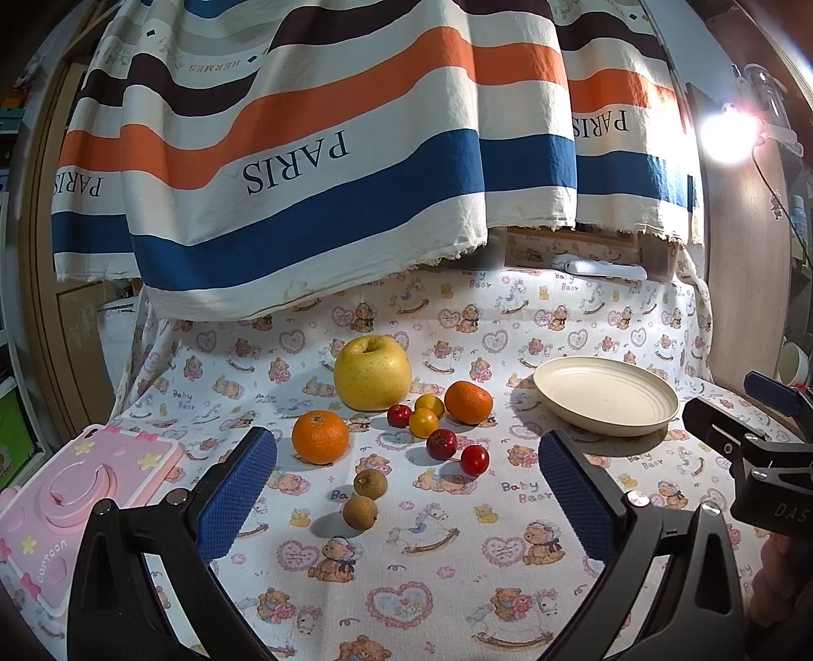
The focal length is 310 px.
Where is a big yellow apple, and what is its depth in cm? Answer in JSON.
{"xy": [371, 372], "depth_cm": 30.5}
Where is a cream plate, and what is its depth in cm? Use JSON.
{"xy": [602, 395], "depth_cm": 32.9}
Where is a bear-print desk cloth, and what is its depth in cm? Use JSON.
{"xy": [464, 568], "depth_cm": 14.8}
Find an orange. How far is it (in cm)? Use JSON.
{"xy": [320, 434], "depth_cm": 23.7}
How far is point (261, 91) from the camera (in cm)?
23.1
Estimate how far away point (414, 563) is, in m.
0.154
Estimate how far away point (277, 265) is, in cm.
30.4
